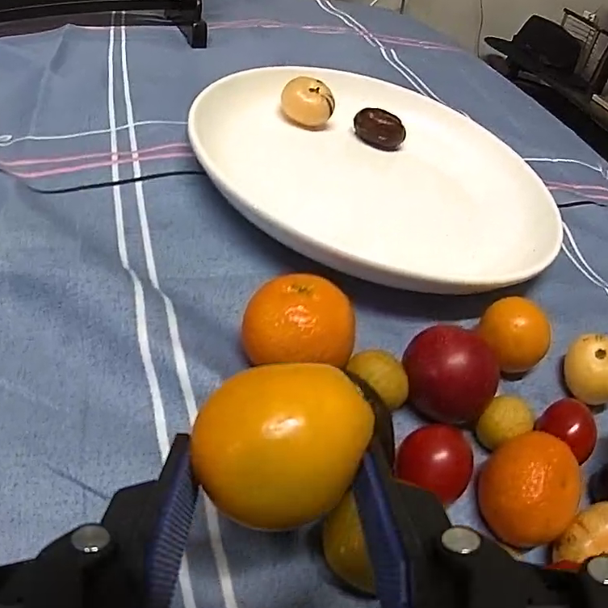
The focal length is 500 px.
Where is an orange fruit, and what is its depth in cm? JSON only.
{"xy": [298, 318], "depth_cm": 18.6}
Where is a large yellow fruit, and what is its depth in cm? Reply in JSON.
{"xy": [280, 438], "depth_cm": 9.7}
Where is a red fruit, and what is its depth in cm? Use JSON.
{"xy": [450, 365], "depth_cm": 18.6}
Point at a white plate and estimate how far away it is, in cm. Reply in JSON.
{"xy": [450, 212], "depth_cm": 31.4}
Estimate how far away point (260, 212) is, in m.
0.226
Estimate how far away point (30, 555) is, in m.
0.135
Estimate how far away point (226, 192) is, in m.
0.239
